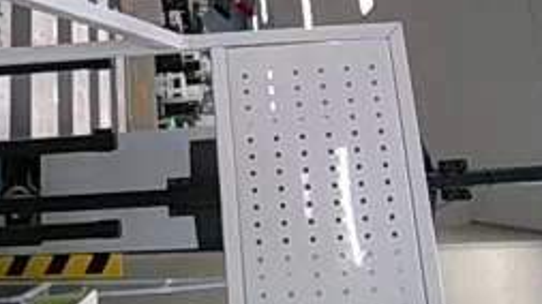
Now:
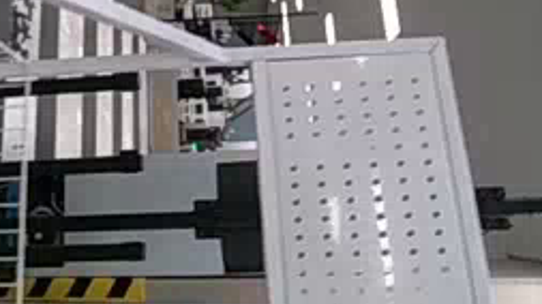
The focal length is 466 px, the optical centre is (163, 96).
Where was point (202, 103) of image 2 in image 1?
[180, 78]
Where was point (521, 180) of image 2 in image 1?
[489, 146]
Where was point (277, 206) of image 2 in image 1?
[236, 195]
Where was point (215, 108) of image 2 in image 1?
[193, 82]
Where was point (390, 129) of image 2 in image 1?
[348, 115]
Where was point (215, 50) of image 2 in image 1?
[176, 38]
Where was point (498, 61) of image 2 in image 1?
[466, 34]
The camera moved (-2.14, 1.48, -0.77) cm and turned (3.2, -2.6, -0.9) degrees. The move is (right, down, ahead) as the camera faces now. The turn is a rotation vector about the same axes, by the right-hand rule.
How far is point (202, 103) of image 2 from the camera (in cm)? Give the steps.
In image 1: (180, 78)
Lens distortion: small
Corrected for the turn = (180, 78) rotated by (-3.2, 2.6, 0.9) degrees = (201, 104)
Parallax in x = 201 - 202 = -1 px, too small to triangulate
Depth by eye ≈ 982.5 cm
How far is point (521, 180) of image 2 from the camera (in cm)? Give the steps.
In image 1: (489, 146)
Lens distortion: too large to triangulate
Depth by eye ≈ 234.0 cm
